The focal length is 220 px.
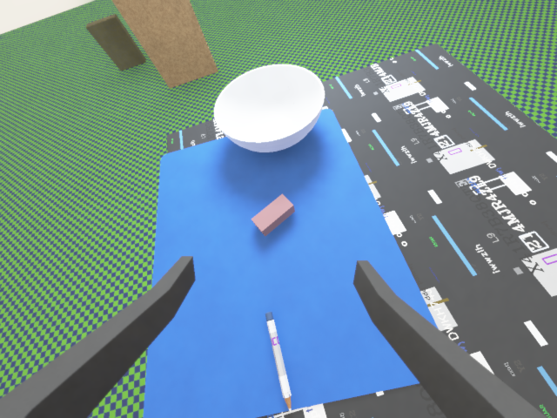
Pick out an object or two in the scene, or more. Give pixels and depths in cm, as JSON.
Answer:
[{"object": "pencil", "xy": [278, 360], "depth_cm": 24.4}, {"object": "block", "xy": [273, 214], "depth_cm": 31.2}, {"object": "bowl", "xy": [270, 107], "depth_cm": 43.1}]

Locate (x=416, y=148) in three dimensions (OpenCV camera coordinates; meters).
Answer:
(0.221, -0.097, 0.347)

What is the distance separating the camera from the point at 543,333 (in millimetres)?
225

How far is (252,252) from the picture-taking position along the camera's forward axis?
314 millimetres

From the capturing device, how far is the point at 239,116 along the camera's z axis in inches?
16.35

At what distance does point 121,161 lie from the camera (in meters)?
1.485

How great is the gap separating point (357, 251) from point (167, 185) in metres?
0.344

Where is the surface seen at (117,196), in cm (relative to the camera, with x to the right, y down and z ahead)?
(-100.2, -7.9, 134.8)

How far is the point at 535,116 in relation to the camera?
1.112 metres

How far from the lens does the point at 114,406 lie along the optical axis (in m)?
0.857

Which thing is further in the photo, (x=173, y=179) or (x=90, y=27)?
(x=90, y=27)

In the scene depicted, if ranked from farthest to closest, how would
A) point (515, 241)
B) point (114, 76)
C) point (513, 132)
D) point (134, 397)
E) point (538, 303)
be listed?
point (114, 76), point (134, 397), point (513, 132), point (515, 241), point (538, 303)

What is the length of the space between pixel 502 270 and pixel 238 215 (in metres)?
0.347

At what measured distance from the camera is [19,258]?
49.69 inches

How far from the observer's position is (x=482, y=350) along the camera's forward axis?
227mm

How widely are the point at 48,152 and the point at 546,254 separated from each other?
8.437 ft

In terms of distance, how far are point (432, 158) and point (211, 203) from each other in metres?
0.359
